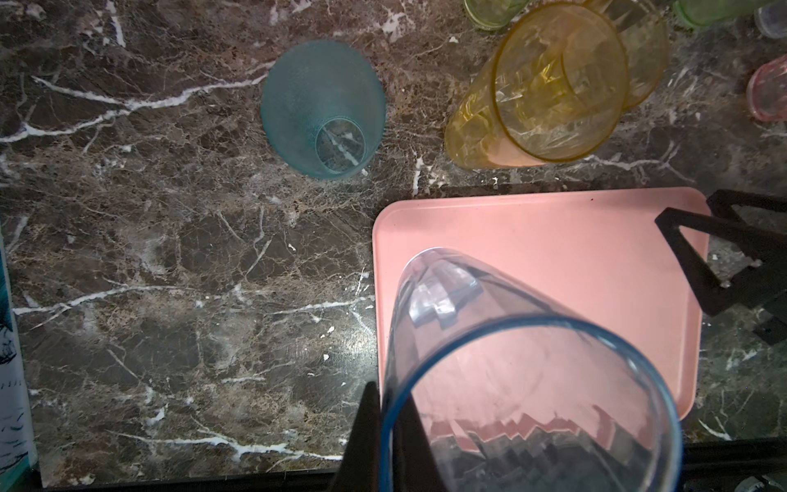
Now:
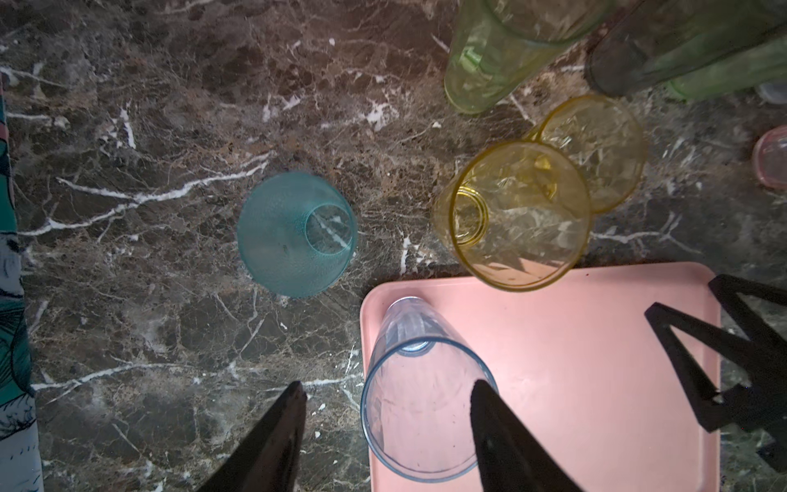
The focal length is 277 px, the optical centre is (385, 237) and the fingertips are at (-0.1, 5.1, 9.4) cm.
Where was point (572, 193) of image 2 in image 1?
[611, 67]
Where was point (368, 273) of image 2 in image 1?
[380, 194]
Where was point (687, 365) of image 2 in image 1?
[693, 260]
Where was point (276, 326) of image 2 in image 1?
[283, 247]
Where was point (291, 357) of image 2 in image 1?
[299, 279]
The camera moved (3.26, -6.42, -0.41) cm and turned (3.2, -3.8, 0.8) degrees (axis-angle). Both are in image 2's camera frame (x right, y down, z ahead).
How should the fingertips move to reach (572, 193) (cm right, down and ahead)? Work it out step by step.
In image 1: (611, 67)
Lens distortion: small
Corrected for the turn = (611, 67) rotated by (-3.2, 3.8, -0.8) degrees = (633, 75)
Parallax in y = 75 - 193 = -118 px
Pixels from centre = 75 - 237 = -162 px
Depth = (focal length · move down - pixels from centre · move ahead) / parallax = (277 · (-6.42) - (-162) · (-0.41)) / (-118) = (-1778.34 - 66.42) / (-118) = -1844.76 / (-118) = 15.6 cm
Right of the camera = (x - centre x) · depth / focal length = (572 - 385) · 15.6 / 277 = 10.5 cm
Down from the camera = (y - centre y) · depth / focal length = (193 - 237) · 15.6 / 277 = -2.5 cm
From the fingertips = (right, down, depth) - fingertips = (10.5, -2.5, 15.6) - (-0.1, 5.1, 9.4) = (10.6, -7.6, 6.2) cm
Between the fingers? no
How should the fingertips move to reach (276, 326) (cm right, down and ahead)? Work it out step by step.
In image 1: (283, 247)
Lens distortion: small, but non-square pixels can throw off triangulation
Depth by eye ≈ 30.7 cm
Right of the camera ≈ -12.1 cm
Down from the camera ≈ 9.2 cm
From the fingertips = (right, down, depth) - fingertips = (-12.1, 9.2, 30.7) - (-0.1, 5.1, 9.4) = (-12.0, 4.1, 21.3) cm
Between the fingers? no
